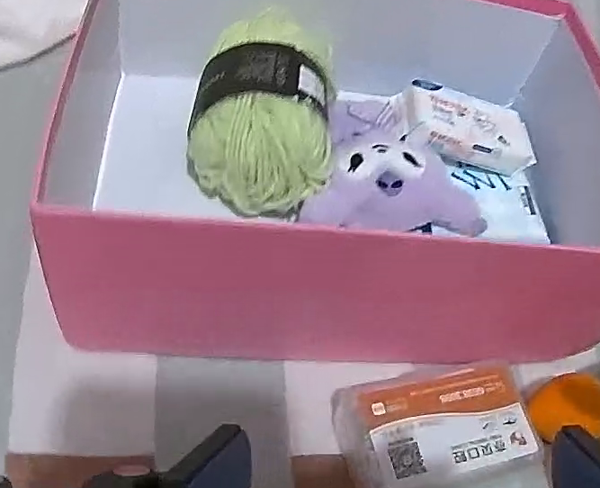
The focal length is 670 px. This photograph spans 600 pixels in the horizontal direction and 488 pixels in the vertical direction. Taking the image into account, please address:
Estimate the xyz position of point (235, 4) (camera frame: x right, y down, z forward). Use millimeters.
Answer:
(-42, -144, 386)

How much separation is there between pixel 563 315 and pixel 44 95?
0.336m

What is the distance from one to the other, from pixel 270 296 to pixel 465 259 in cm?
8.1

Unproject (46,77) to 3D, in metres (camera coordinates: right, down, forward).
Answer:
(-0.170, -0.110, 0.414)

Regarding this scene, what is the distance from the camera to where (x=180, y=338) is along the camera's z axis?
304 millimetres

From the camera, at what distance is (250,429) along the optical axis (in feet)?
1.005

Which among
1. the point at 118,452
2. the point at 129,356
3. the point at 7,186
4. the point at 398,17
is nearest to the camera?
the point at 118,452

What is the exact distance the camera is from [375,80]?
0.439 meters

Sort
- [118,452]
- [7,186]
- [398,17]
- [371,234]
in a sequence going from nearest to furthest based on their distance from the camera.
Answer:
[371,234] → [118,452] → [7,186] → [398,17]

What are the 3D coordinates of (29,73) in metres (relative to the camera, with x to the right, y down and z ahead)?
(-0.183, -0.114, 0.413)

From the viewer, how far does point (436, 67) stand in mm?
430

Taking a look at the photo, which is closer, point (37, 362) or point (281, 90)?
point (37, 362)

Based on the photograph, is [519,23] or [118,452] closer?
[118,452]

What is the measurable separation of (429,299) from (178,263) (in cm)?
10.8

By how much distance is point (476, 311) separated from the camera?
0.971 feet

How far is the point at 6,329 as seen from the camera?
1.023ft

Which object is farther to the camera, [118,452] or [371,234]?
[118,452]

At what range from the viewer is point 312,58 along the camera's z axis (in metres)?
0.366

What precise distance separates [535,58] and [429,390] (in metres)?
0.249

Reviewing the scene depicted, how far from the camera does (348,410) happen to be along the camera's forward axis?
29.5 centimetres

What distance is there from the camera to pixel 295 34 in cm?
37.0

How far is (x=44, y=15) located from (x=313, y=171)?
0.724 ft

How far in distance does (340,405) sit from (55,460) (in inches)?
5.34
